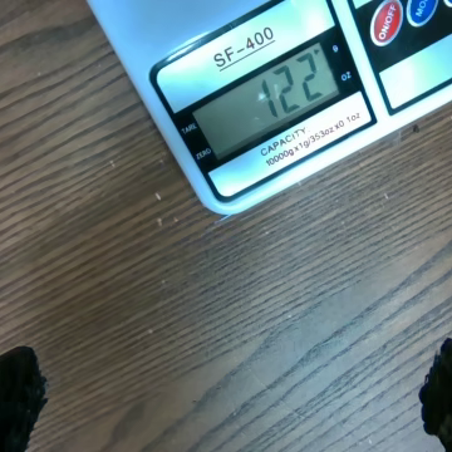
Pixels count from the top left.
With respect to the gripper tips, the lateral displacement of the scale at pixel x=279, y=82 is 14 mm to the right.
In the gripper's forward direction, the gap from the tips to the scale measures 84 mm.
In the end effector frame, the vertical misalignment between the approach axis and the scale is 54 mm up.
